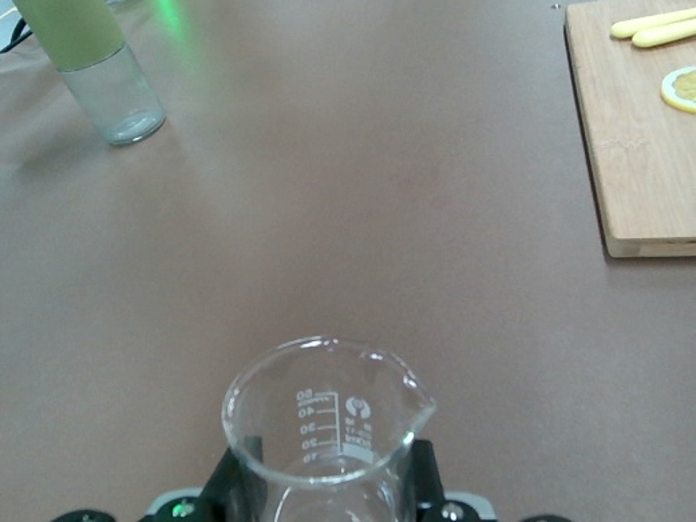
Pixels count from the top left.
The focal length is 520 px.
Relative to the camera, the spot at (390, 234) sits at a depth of 35.9 cm.
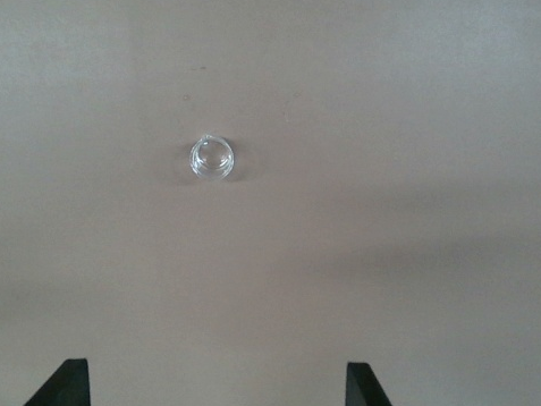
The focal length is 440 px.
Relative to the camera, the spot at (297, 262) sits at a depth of 58.0 cm.
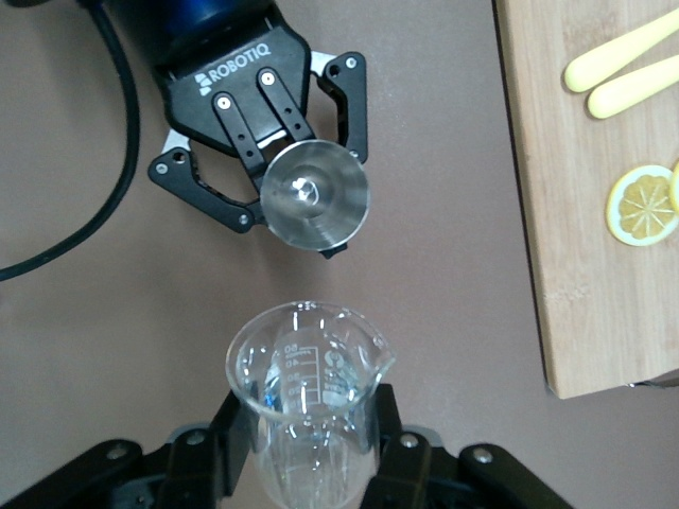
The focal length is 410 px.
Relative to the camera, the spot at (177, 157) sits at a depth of 17.7 cm.
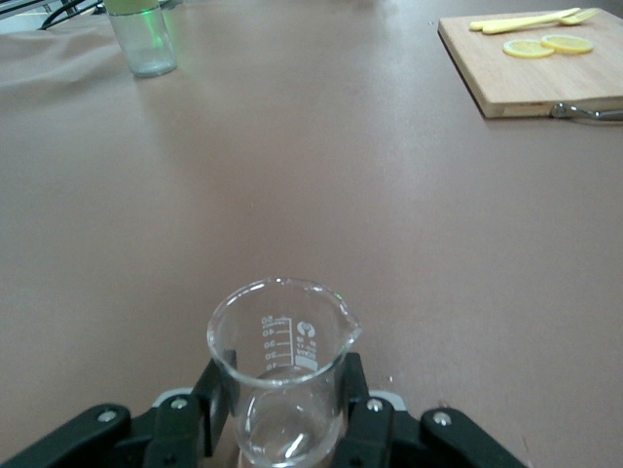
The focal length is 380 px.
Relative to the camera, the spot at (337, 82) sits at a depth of 47.8 cm.
